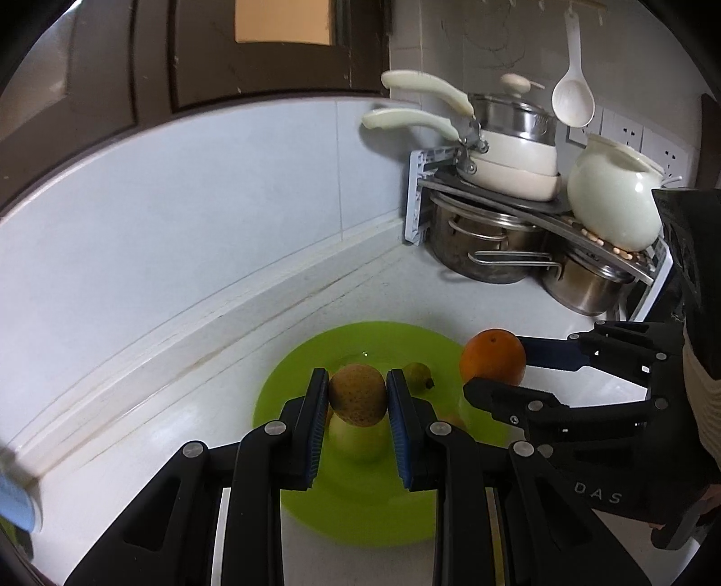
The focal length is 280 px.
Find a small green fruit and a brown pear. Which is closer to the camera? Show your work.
Small green fruit: pixel (417, 374), depth: about 23.8 cm
Brown pear: pixel (357, 395), depth: about 10.4 cm
Compare the depths: 10.4 < 23.8
Answer: brown pear
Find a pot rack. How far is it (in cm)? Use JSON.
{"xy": [509, 199], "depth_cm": 31.1}
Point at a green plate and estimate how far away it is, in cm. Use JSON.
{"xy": [292, 388], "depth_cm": 24.2}
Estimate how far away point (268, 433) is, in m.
0.071
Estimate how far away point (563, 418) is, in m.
0.079
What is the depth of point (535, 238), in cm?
33.5
